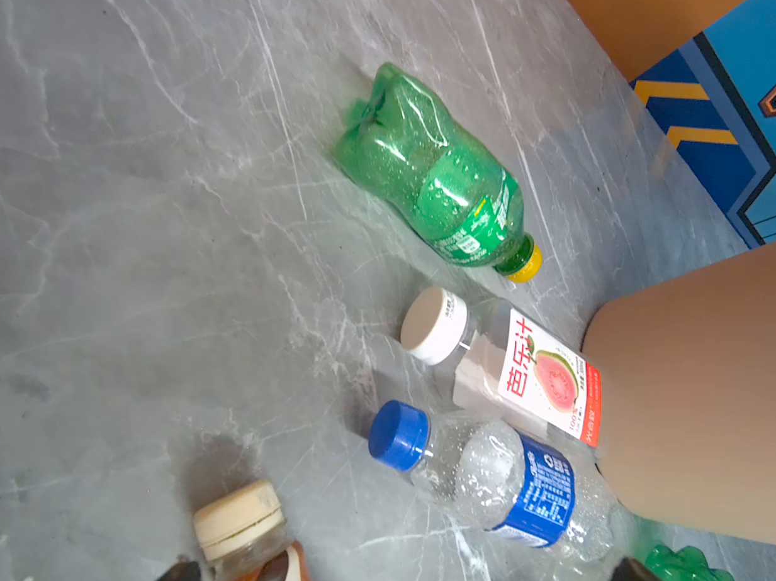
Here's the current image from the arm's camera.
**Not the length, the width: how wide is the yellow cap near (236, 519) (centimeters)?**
1.9 cm

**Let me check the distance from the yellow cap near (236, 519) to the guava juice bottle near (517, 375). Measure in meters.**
0.158 m

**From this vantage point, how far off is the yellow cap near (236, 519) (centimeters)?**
16.2 cm

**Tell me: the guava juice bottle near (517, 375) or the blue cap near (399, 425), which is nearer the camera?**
the blue cap

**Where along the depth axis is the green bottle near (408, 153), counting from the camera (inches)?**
8.5 in

